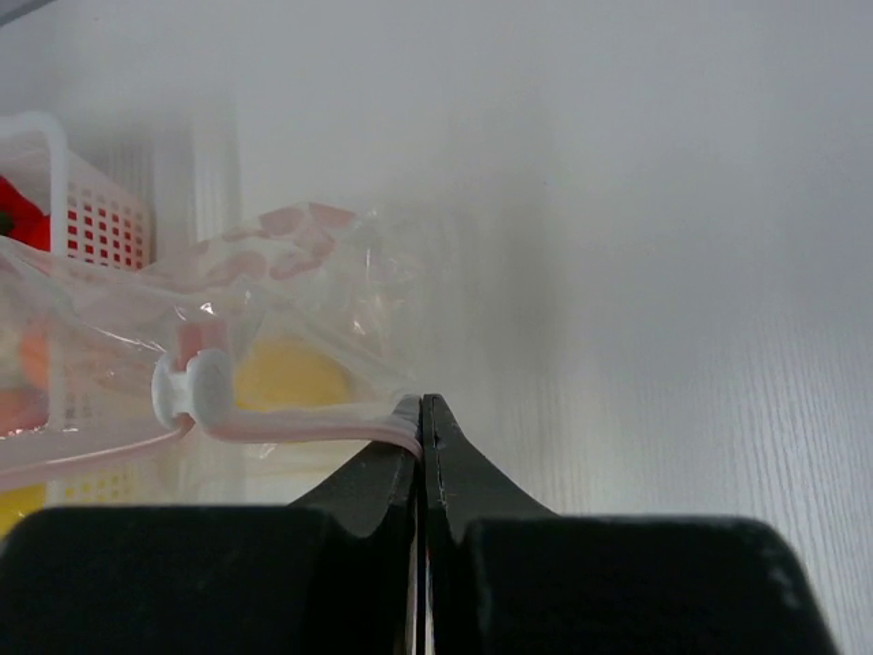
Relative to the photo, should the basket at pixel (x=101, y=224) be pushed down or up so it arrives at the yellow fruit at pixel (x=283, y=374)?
down

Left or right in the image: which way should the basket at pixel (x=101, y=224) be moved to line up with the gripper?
right

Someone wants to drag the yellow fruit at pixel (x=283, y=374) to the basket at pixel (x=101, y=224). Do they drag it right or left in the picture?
left

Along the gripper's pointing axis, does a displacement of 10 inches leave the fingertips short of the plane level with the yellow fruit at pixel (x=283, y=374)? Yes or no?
no

